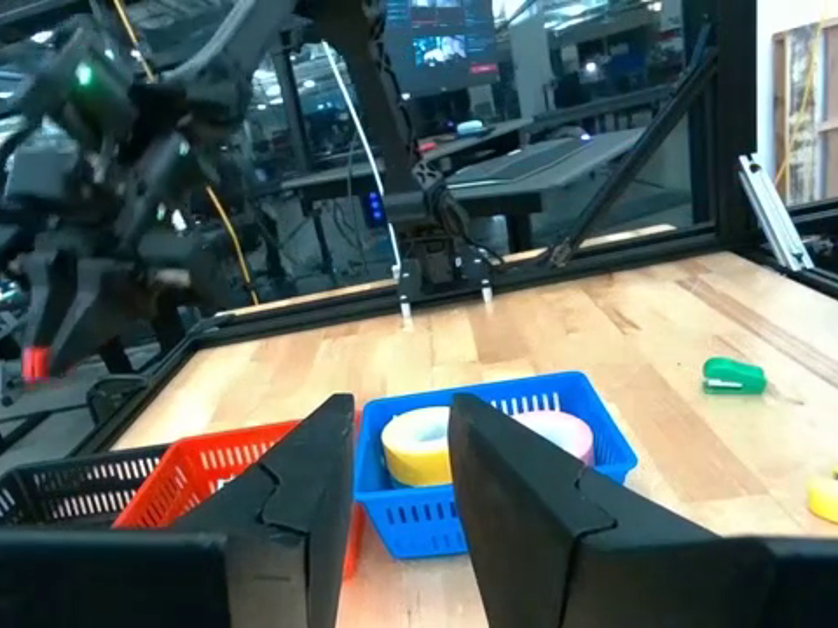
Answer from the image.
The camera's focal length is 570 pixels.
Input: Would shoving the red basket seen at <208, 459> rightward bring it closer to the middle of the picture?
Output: yes
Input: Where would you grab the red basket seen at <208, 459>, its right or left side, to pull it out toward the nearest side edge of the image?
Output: left
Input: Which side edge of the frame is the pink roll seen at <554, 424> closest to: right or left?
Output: right
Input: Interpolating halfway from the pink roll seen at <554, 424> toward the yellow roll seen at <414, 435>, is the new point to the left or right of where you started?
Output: left
